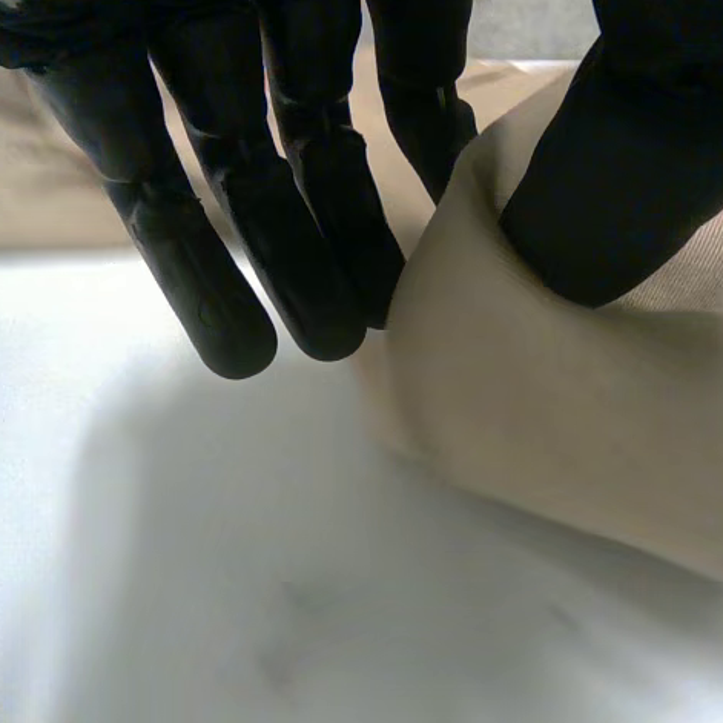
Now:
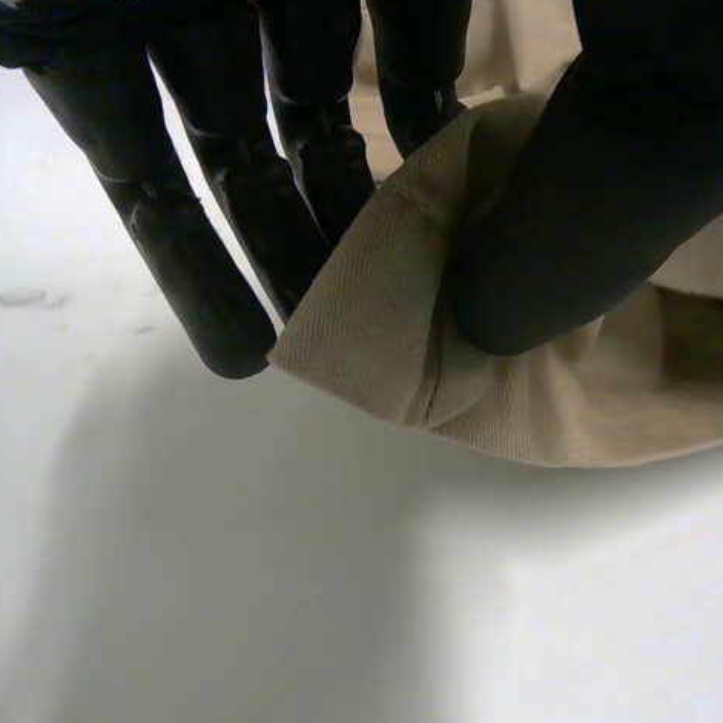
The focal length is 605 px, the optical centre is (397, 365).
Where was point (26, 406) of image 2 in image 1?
out of view
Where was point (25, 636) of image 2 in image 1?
out of view
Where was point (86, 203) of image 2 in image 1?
out of view
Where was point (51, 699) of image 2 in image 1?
out of view
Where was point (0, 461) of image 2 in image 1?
out of view
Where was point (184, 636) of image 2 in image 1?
out of view
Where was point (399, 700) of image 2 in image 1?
out of view
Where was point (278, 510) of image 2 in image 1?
out of view
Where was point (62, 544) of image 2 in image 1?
out of view
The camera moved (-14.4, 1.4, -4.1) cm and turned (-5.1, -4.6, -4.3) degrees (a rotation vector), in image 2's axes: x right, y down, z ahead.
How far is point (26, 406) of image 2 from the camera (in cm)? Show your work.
Match in image 1: out of view, so can't triangulate
Estimated depth ≈ 18.3 cm
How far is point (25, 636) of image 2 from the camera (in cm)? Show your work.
Match in image 1: out of view, so can't triangulate
Estimated depth ≈ 13.6 cm
